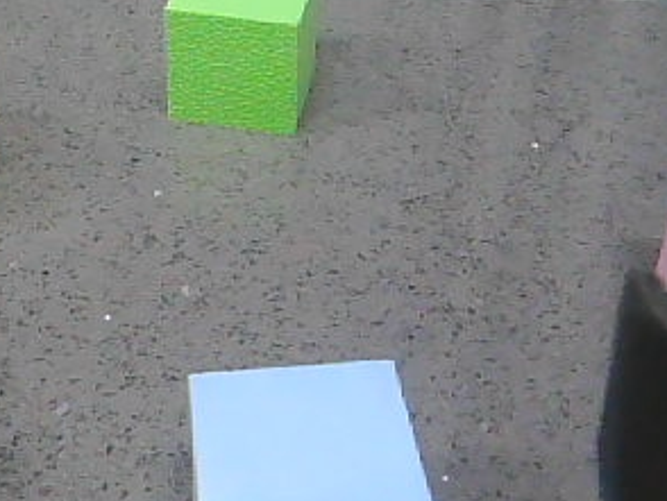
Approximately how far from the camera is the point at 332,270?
1.462 ft

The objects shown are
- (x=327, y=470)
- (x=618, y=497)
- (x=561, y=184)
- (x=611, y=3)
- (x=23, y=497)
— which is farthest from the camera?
(x=611, y=3)

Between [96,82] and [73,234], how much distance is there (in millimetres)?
113

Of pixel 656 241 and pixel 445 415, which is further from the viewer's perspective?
pixel 656 241

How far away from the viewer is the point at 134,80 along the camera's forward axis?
1.768ft

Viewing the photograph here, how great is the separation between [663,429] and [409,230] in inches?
14.47

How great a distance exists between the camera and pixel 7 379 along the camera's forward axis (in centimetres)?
39.4

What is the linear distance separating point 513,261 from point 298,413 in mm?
168

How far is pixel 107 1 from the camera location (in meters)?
0.596

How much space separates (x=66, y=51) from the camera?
0.557 meters

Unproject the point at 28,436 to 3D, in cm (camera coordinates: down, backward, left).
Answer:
(6.2, -37.7, 10.2)

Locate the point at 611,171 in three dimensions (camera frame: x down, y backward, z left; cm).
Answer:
(-3.6, -50.4, -12.3)

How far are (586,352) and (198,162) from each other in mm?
184

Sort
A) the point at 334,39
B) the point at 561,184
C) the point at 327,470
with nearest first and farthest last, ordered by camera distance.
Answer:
the point at 327,470, the point at 561,184, the point at 334,39

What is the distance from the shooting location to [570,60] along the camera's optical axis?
1.881 feet

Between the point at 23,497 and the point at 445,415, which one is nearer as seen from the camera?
the point at 23,497

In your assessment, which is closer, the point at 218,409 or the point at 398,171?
the point at 218,409

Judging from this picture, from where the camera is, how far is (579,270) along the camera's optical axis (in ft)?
1.488

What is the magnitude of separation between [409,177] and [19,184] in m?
0.170

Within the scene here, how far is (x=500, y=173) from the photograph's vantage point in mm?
499

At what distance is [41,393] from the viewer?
39.1 cm

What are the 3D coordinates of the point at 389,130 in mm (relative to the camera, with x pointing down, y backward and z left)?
(-56, -519, -26)

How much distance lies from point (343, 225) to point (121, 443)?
13.8cm
